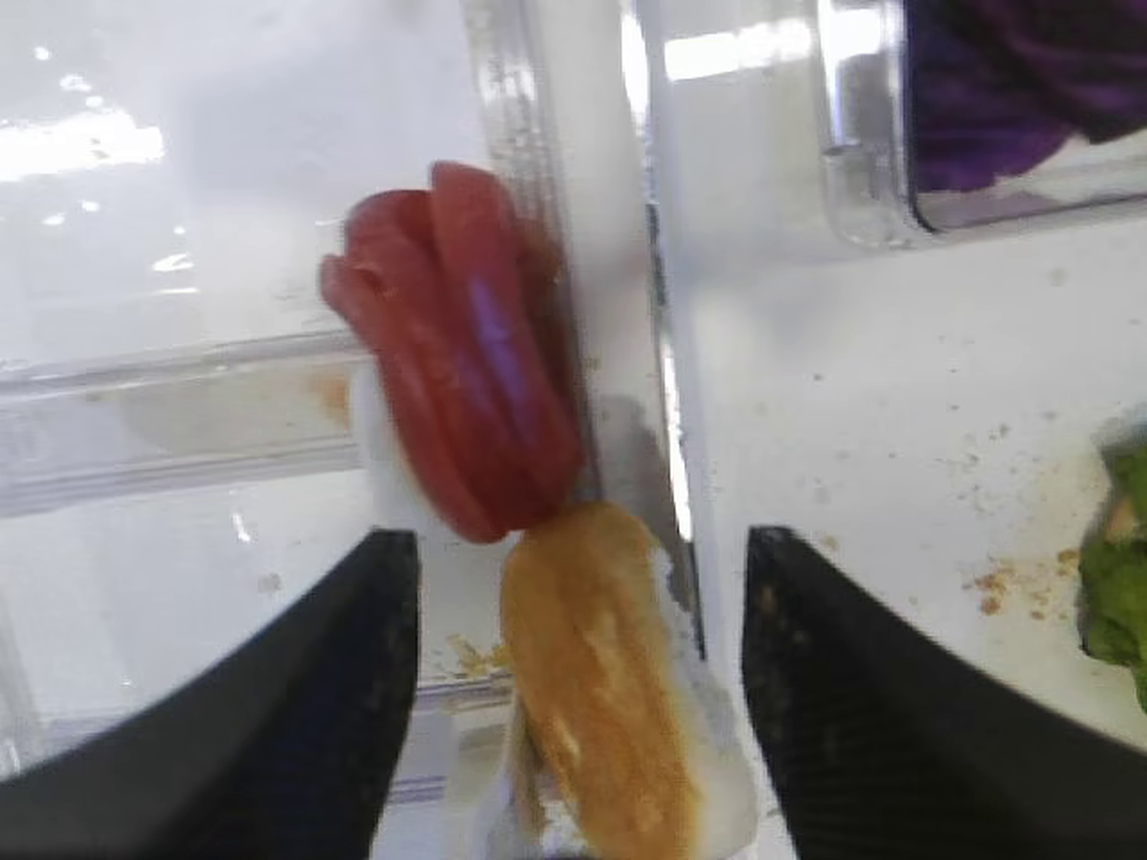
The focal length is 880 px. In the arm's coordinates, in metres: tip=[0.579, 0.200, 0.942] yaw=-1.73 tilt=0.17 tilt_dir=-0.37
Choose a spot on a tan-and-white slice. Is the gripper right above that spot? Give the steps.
Tan-and-white slice: at (601, 701)
Spot straight below the gripper: (566, 454)
Offset right in the picture: about 0.007 m
Offset up in the picture: about -0.054 m
Picture right, in the arm's axes = (cos(yaw), sin(yaw)) = (cos(-1.73), sin(-1.73)) = (-0.159, -0.987)
Picture up, in the arm's axes = (-sin(yaw), cos(yaw)) = (0.987, -0.159)
Move = offset right * picture right + offset up * picture up = 0.007 * (-0.159, -0.987) + (-0.054) * (0.987, -0.159) = (-0.054, 0.002) m
Target = tip + move = (0.579, 0.200) + (-0.054, 0.002) = (0.525, 0.202) m
Length of the move = sqrt((-0.054)^2 + 0.002^2) = 0.054 m
Lined up (within 0.02 m)? 0.054 >= 0.02, so no
